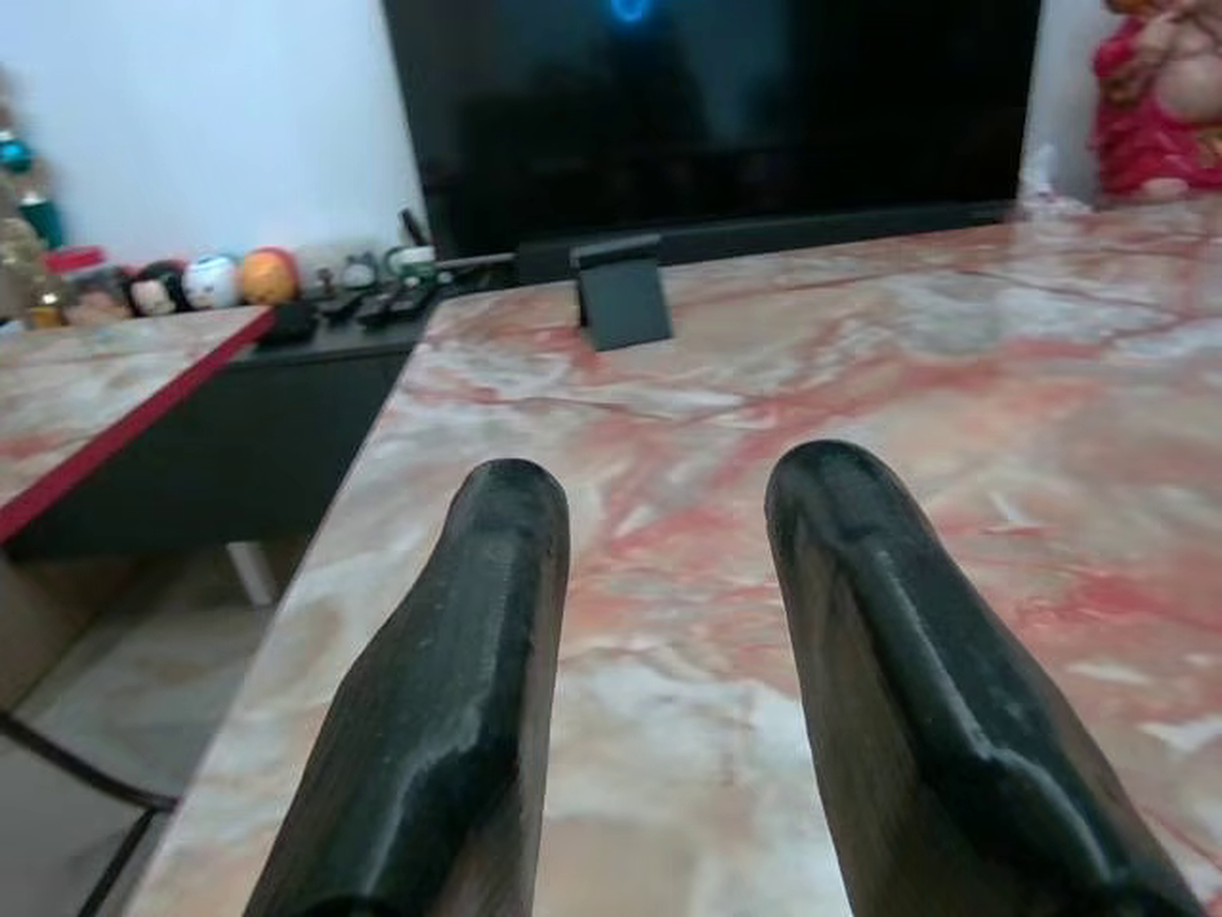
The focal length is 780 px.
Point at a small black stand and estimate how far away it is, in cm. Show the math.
Pixel: (621, 297)
Edges: (614, 242), (630, 344)
Size in the image = sqrt((630 - 614)^2 + (344 - 242)^2) = 103 px
Physical size: about 8.0 cm
Depth = focal length * physical size / size in the image = 780 * 8.0 / 103 = 60.6 cm
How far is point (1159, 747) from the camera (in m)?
0.234
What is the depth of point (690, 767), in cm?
25.0
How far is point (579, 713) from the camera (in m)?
0.276
